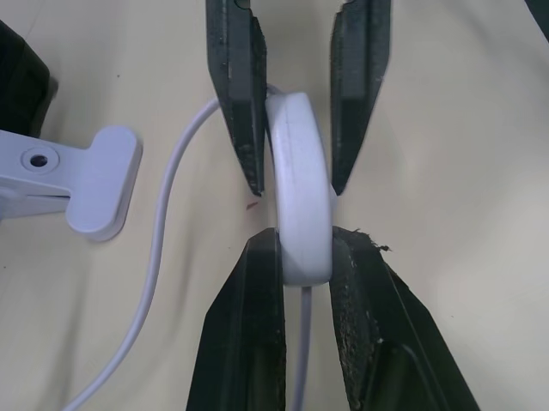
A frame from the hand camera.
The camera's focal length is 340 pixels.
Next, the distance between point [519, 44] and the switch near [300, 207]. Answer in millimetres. About 176 millimetres apart.
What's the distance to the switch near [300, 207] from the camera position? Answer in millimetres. It's about 86 millimetres away.
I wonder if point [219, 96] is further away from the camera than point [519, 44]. Nope.
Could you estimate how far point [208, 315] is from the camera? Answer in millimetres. I'd estimate 66 millimetres.
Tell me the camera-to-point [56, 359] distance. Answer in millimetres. Somewhere near 165 millimetres.
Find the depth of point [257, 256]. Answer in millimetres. It's roughly 76 millimetres from the lens.
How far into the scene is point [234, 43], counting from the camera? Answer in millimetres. Looks like 89 millimetres.
